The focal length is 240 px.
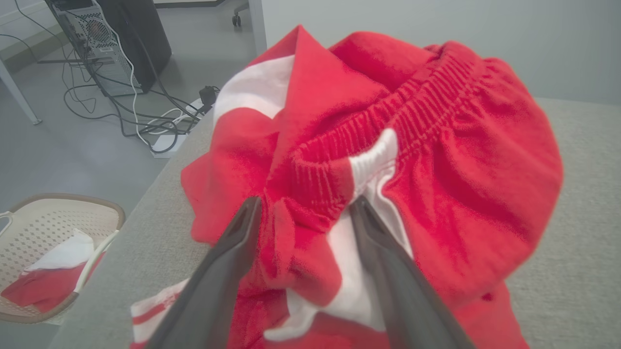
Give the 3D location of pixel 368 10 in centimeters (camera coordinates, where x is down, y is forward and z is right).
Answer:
(-34.7, 51.0, 12.2)

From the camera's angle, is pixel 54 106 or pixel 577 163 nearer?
pixel 577 163

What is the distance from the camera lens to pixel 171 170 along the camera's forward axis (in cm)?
25.0

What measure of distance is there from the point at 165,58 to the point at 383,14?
115.2 cm

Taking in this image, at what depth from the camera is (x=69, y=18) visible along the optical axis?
2.491 feet

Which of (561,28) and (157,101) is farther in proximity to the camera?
(157,101)

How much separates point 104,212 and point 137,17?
0.856 m

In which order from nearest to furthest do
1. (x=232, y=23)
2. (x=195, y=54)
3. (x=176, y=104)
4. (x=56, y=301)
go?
(x=56, y=301)
(x=176, y=104)
(x=195, y=54)
(x=232, y=23)

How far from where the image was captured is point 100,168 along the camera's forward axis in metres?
0.841

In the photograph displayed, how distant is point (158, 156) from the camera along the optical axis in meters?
0.869

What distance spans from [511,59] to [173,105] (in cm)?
118.1

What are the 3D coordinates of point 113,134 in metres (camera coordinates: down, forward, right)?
(-0.164, 0.960, -0.805)

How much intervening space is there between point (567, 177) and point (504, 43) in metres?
0.464

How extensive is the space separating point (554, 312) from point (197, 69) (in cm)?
155.1

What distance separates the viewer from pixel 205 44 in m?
1.544

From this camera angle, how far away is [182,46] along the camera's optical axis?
1.540m

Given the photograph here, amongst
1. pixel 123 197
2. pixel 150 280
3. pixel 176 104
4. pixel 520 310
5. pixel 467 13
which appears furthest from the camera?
pixel 176 104

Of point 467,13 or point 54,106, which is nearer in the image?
point 467,13

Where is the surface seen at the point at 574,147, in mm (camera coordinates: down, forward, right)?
(-29, 234, 274)

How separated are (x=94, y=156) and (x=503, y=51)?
1317 mm

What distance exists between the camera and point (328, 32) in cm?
55.1

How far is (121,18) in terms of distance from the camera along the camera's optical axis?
2.711 feet

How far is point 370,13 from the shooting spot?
0.513 m
